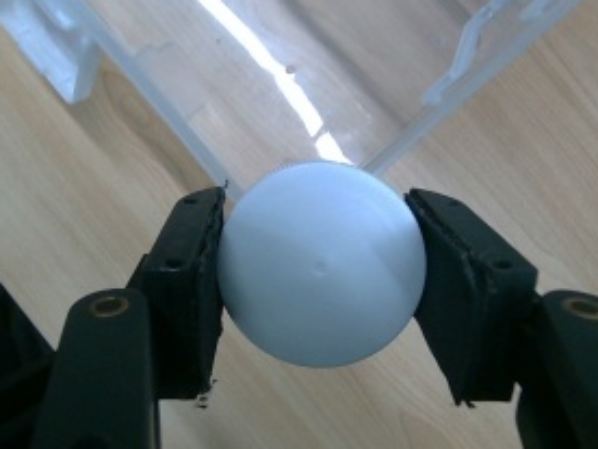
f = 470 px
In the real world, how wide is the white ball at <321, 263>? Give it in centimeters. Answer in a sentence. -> The white ball at <321, 263> is approximately 3.7 cm in width.
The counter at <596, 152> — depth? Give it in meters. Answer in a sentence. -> The counter at <596, 152> appears at a camera distance of 0.281 m.
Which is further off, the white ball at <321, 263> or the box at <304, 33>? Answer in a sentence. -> Out of the white ball at <321, 263> and the box at <304, 33>, the one further from the camera is the box.
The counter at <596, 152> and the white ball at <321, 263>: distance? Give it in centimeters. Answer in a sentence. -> The real-world distance between the counter at <596, 152> and the white ball at <321, 263> is approximately 27.5 cm.
